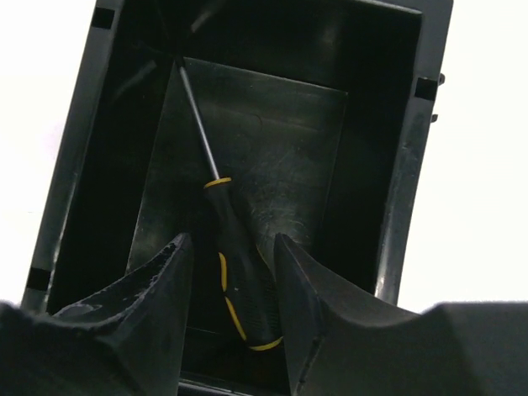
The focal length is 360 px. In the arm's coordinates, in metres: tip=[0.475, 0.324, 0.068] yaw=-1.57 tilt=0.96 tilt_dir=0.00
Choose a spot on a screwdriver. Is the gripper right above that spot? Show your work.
Screwdriver: at (245, 274)
Spot straight below the gripper: (235, 238)
Error right in the picture ≈ 0.005 m
Error up in the picture ≈ -0.019 m
Picture right, in the arm's axes = (cos(yaw), sin(yaw)) = (cos(-1.57), sin(-1.57)) = (0.001, -1.000)
Picture up, in the arm's axes = (-sin(yaw), cos(yaw)) = (1.000, 0.001)
Move = error right × picture right + error up × picture up = 0.005 × (0.001, -1.000) + (-0.019) × (1.000, 0.001) = (-0.019, -0.005) m
Target = tip + move = (0.475, 0.324) + (-0.019, -0.005) = (0.456, 0.319) m
Length of the move = √((-0.019)² + (-0.005)²) = 0.01965 m
Lined up (within 0.02 m)? 0.01965 < 0.02, so yes
